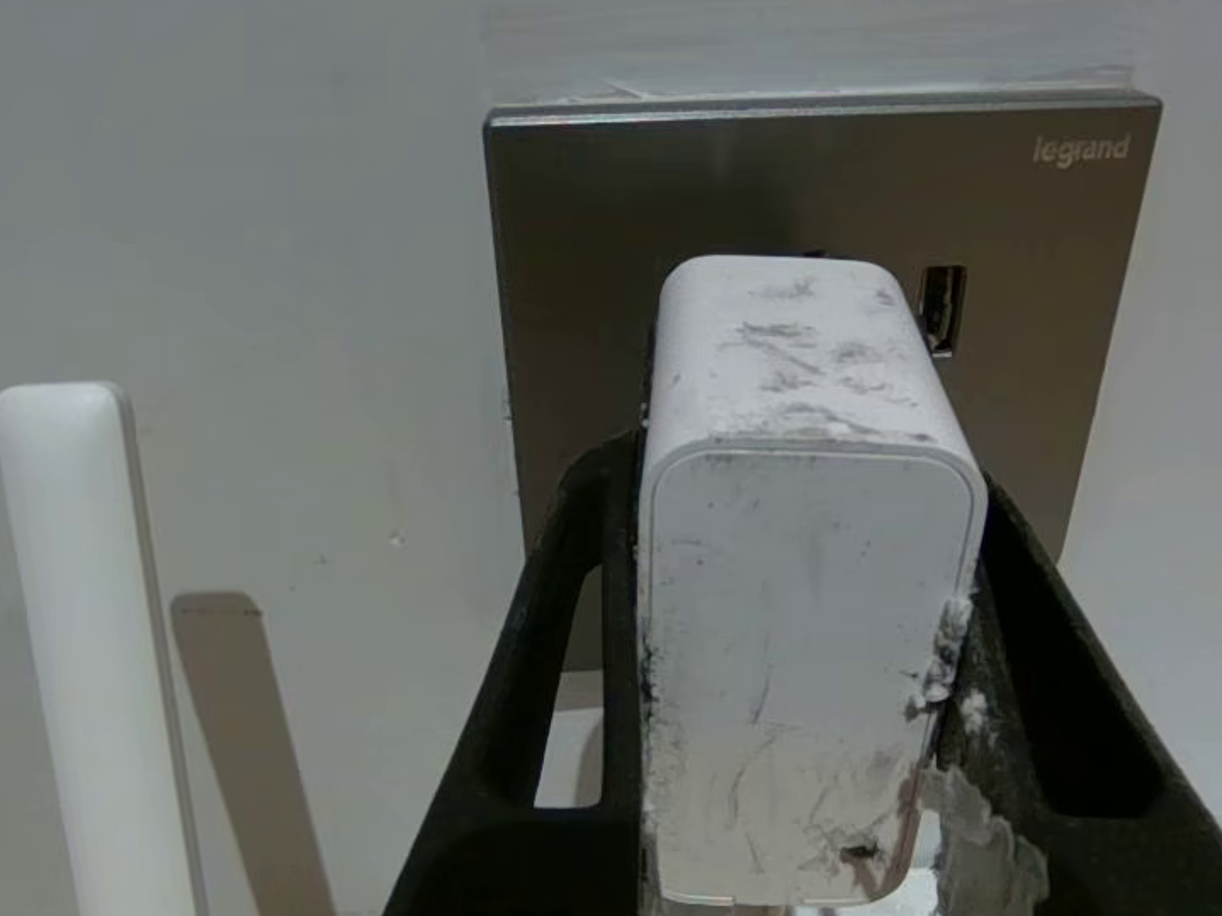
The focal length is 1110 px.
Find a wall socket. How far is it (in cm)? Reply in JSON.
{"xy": [695, 191], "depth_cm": 14.6}
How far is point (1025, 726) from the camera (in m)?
0.100
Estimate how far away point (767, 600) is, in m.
0.103
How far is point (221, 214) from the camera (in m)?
0.149
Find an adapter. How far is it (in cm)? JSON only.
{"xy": [803, 582], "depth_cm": 10.2}
